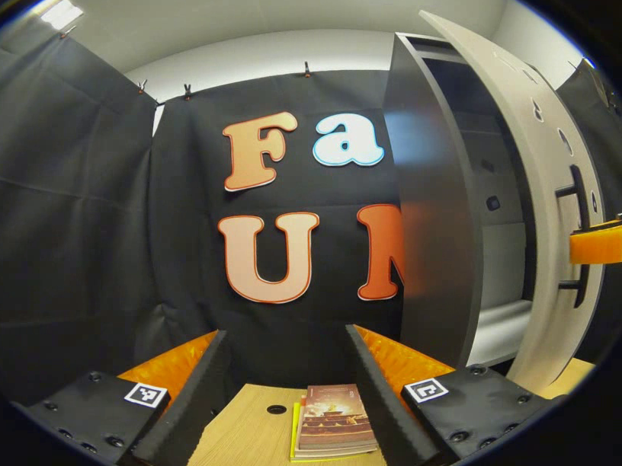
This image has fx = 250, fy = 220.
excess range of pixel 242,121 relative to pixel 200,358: 0.693 meters
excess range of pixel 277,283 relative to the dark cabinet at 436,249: 0.307 meters
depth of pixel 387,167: 0.693 meters
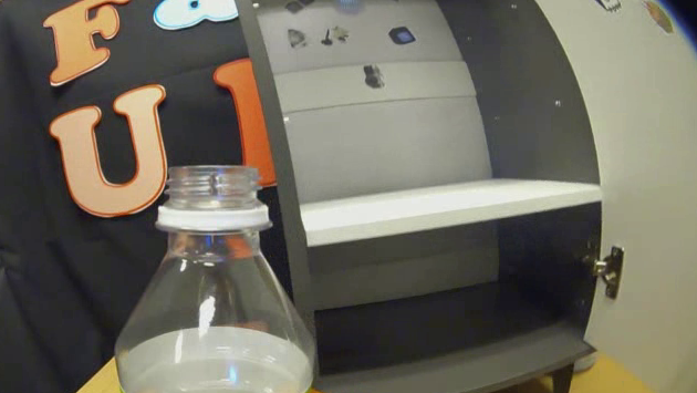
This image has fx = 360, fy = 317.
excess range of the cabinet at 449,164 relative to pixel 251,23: 0.316 meters
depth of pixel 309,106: 0.546 meters
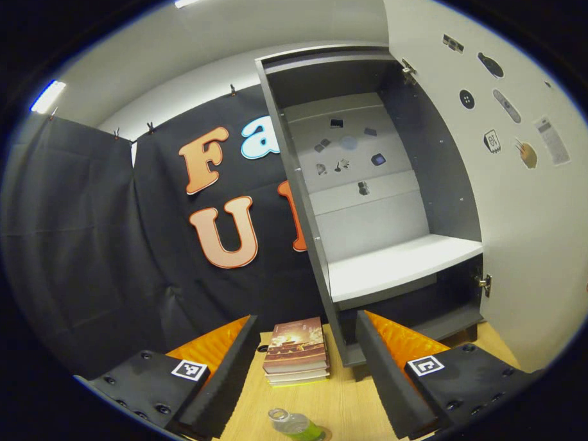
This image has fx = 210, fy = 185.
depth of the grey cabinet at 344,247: 0.594 meters
